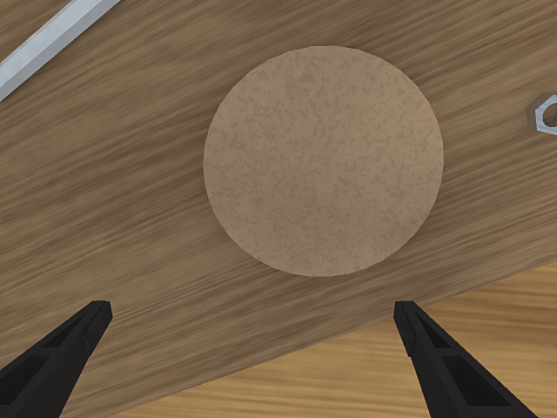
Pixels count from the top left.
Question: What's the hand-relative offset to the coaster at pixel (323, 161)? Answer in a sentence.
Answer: Getting the fingertips onto the coaster requires moving 2.6 centimeters to the right, 4.1 centimeters up and 3.7 centimeters forward.

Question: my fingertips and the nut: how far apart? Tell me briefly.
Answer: The nut lies roughly 12.1 centimeters from the fingertips.

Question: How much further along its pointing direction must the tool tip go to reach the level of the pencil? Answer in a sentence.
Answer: Along where the gripper points, the separation between its tips and the pencil is 3.6 centimeters.

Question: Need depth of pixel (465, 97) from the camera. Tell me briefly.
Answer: Measured from the camera, pixel (465, 97) is 15.3 centimeters away.

